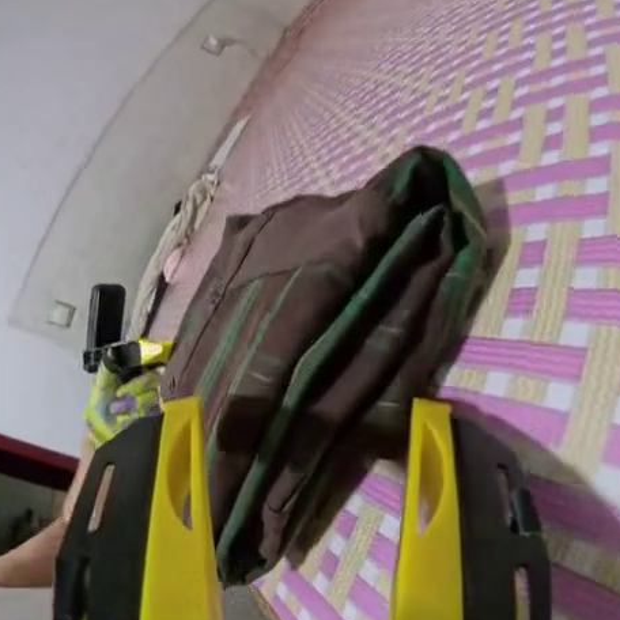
**Question:** What is the distance between the camera and the surface at x=61, y=184 in m?
**Answer:** ~1.40 metres

**Question:** From this vantage point, how far off is the surface at x=150, y=136 in m?
**Answer:** ~1.58 metres

**Question:** Please report the distance between the lens and the surface at x=2, y=181. In m, please.
**Answer:** ~1.27 metres

**Question:** Estimate the real-world distance between the surface at x=2, y=181 and the surface at x=61, y=184. In m, please.
**Answer:** ~0.27 metres

**Question:** Give me the range from the camera to the surface at x=65, y=229. In m, please.
**Answer:** ~1.41 metres

**Question:** Find the distance between the surface at x=40, y=280 and the camera. In m, please.
**Answer:** ~1.36 metres

**Question:** What distance is there between the surface at x=65, y=229 and the surface at x=150, y=136 in m?
**Answer:** ~0.54 metres

